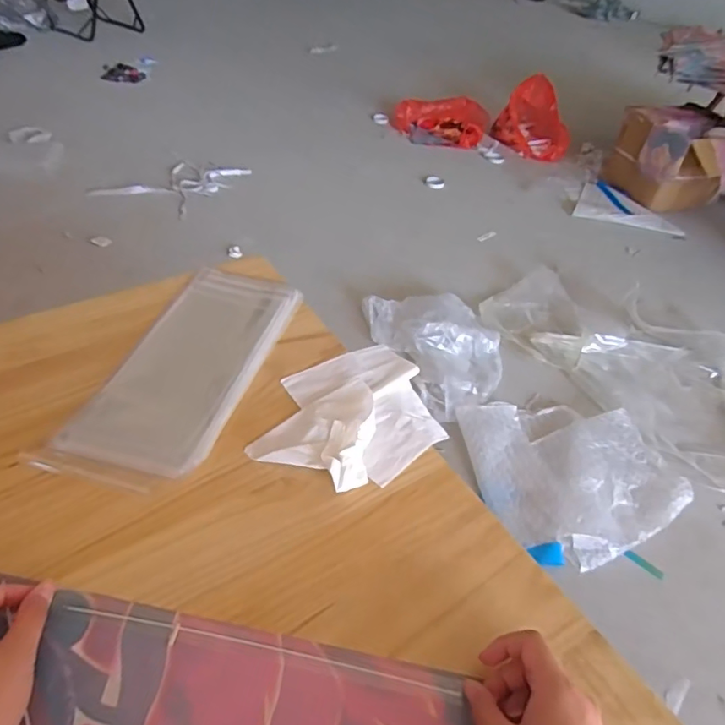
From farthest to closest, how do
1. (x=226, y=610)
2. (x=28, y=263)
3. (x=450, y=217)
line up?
(x=450, y=217)
(x=28, y=263)
(x=226, y=610)

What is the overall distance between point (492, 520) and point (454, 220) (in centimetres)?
163.9

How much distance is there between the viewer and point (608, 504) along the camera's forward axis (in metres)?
1.123

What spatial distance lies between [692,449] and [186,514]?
4.021 ft

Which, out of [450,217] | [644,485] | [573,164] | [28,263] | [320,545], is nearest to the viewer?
[320,545]

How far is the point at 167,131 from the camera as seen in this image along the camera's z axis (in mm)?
2277

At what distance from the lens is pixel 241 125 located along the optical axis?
2.433m

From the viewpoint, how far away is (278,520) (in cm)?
51.1

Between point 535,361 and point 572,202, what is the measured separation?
87.5 centimetres

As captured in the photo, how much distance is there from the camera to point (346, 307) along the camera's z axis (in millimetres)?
1579

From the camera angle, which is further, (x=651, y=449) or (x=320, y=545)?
(x=651, y=449)

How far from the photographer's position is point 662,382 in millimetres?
1385

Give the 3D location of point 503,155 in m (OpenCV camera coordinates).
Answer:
(0.624, -0.917, 2.315)

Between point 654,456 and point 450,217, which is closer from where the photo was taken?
point 654,456

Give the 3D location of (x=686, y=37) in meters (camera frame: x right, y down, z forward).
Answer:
(1.257, -1.260, 2.023)

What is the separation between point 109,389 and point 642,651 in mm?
988

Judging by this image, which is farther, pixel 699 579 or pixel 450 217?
pixel 450 217

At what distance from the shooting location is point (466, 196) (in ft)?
6.711

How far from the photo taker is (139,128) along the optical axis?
2.300m

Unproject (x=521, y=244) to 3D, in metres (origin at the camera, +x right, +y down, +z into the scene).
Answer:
(0.581, -0.430, 1.902)

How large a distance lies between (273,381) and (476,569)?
0.311 meters

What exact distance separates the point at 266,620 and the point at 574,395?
1132mm

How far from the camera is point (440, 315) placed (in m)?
1.427
